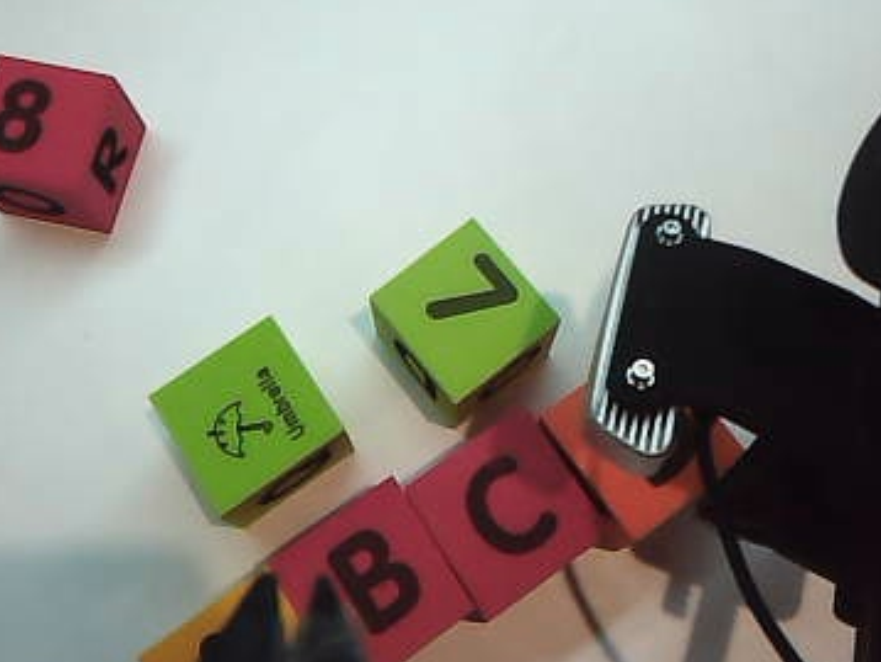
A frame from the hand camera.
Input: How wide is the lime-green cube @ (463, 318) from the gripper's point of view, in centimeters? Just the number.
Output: 5.4
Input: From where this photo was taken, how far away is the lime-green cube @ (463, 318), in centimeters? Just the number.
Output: 40.0
